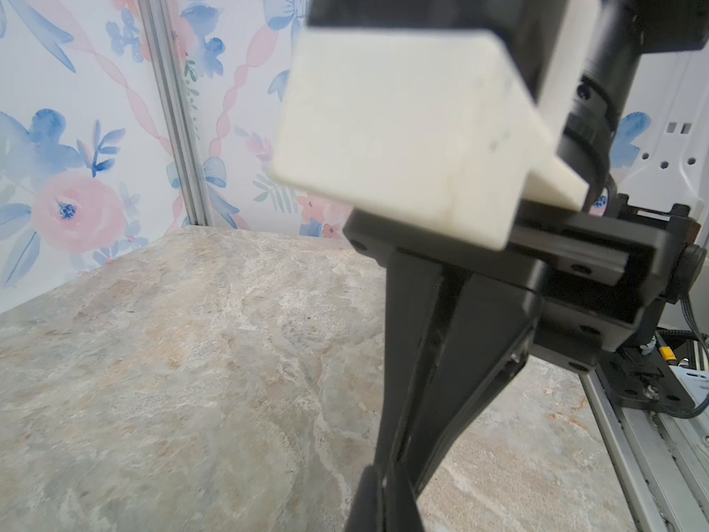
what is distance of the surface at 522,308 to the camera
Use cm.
9.6 cm
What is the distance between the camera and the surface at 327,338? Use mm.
423 mm
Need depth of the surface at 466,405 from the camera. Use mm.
103 mm
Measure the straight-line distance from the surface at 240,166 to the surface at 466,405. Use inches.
30.8 in
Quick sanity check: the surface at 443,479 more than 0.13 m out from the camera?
Yes
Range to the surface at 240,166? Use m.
0.795 m
